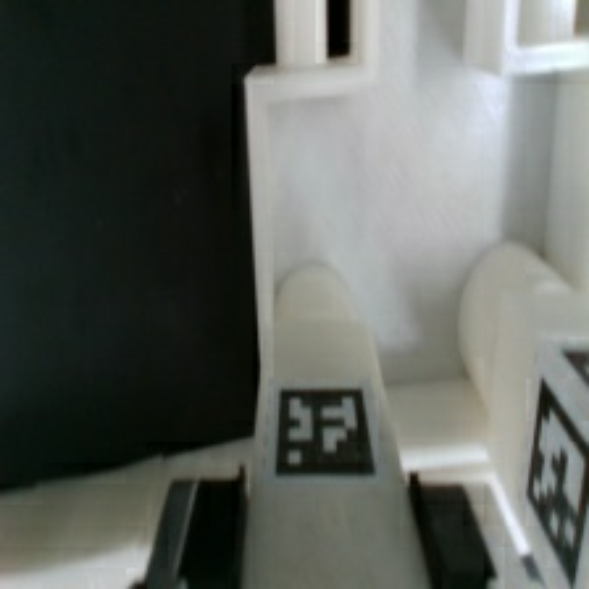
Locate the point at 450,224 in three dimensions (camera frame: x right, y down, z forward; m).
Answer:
(0.053, -0.013, 0.145)

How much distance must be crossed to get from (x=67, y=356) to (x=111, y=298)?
0.073 ft

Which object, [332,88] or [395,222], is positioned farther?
[395,222]

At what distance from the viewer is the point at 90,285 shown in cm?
15.0

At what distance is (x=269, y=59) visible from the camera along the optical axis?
0.446ft

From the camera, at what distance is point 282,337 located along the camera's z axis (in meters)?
0.097

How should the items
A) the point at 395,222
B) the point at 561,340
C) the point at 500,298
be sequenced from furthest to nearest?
the point at 395,222, the point at 500,298, the point at 561,340

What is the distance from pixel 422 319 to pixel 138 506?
110 mm

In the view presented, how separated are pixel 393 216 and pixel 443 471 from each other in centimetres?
5.0

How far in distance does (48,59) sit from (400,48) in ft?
0.375

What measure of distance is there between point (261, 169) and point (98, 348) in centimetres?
8.0

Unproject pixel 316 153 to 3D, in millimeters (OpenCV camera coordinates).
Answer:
(6, -26, 140)

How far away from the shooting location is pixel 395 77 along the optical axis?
0.136 m

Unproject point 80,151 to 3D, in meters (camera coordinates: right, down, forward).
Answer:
(-0.074, -0.026, 0.141)

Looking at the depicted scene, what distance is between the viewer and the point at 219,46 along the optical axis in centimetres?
13.5

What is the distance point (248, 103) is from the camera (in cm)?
11.4

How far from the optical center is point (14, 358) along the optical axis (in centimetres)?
15.5

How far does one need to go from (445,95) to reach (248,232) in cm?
7.1

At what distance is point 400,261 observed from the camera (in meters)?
0.148

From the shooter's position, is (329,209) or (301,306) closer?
(301,306)

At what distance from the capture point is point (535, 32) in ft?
0.386

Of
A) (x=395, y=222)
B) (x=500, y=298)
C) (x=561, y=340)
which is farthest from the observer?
(x=395, y=222)
